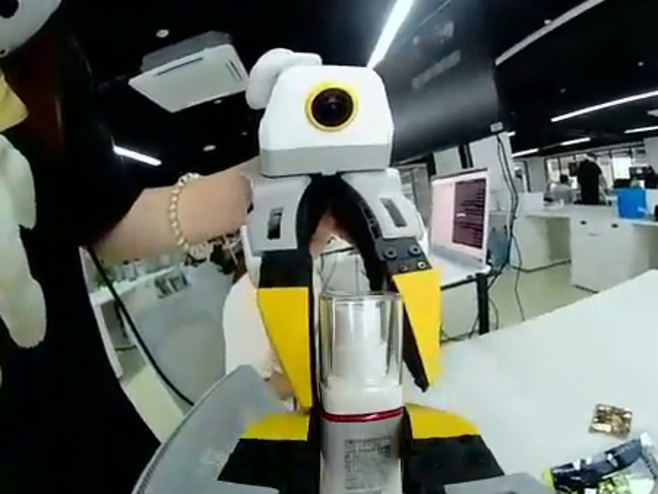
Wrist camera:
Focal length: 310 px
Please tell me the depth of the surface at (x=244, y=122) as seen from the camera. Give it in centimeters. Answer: 411.9
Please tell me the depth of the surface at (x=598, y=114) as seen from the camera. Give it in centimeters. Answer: 350.0
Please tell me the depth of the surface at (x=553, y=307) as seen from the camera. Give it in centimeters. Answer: 212.3
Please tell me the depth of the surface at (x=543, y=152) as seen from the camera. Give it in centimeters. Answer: 432.2
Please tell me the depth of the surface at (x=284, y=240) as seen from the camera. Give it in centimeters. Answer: 14.0
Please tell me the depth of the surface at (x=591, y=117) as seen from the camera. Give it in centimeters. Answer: 364.1
